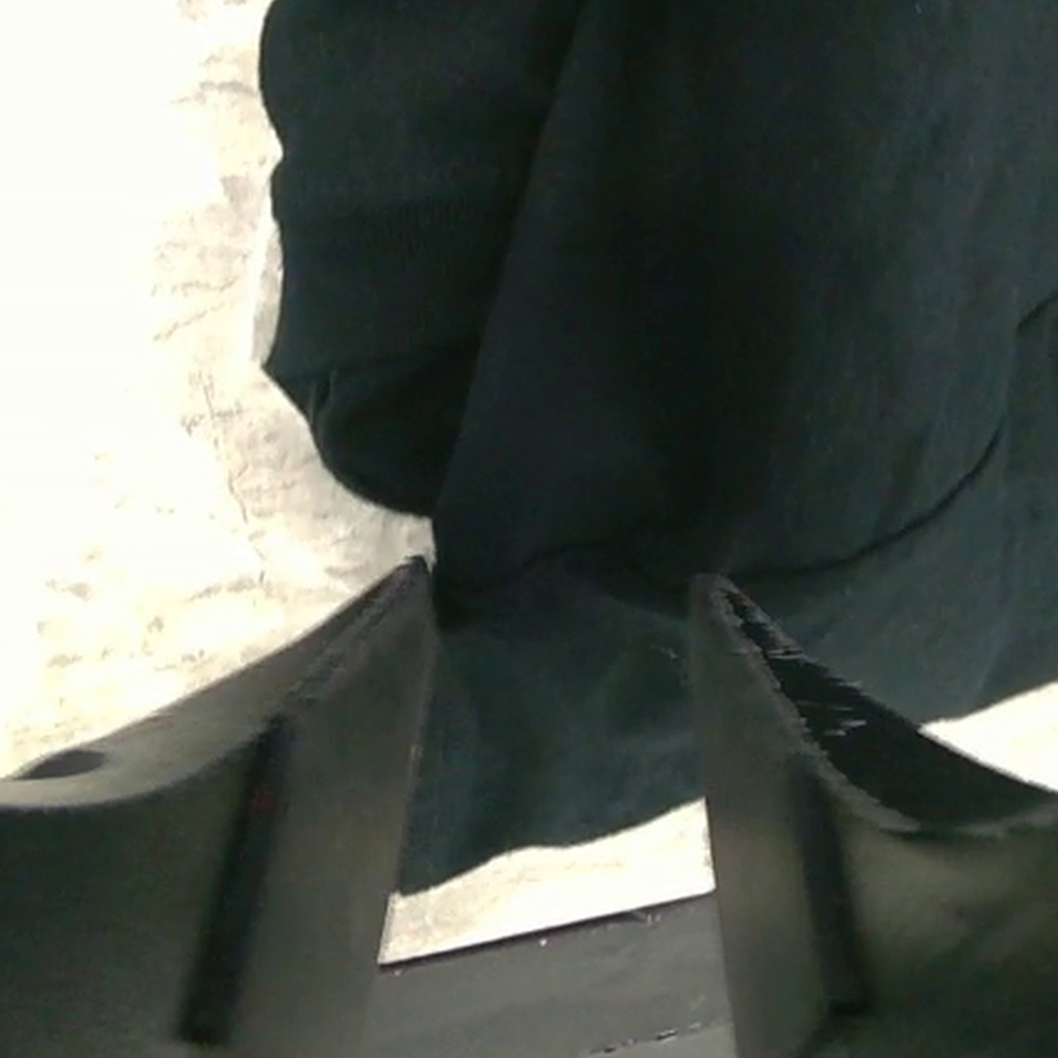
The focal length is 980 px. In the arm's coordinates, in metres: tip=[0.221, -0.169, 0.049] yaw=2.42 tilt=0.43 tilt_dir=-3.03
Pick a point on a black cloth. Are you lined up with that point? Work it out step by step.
Black cloth: pixel (890, 252)
Where the gripper would land: (534, 531)
Error right in the image ≈ 0.055 m
Error up in the image ≈ 0.045 m
Image right, in the arm's axes = (cos(yaw), sin(yaw)) = (cos(2.42), sin(2.42)) = (-0.751, 0.661)
Image up, in the arm's axes = (-sin(yaw), cos(yaw)) = (-0.661, -0.751)
Move = error right × image right + error up × image up = 0.055 × (-0.751, 0.661) + 0.045 × (-0.661, -0.751) = (-0.071, 0.003) m
New position = tip + move = (0.221, -0.169) + (-0.071, 0.003) = (0.150, -0.166) m
Distance to move = √((-0.071)² + 0.003²) = 0.071 m
Lined up (within 0.02 m)? 0.071 ≥ 0.02, so no
